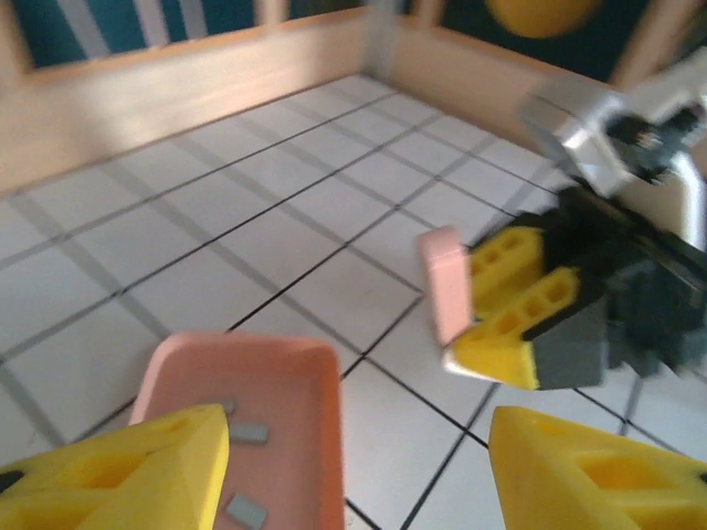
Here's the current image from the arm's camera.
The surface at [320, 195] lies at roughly 53 cm from the camera.
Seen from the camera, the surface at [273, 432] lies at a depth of 31 cm.
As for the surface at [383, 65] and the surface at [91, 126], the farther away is the surface at [383, 65].
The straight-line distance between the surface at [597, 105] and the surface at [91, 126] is 53 cm.
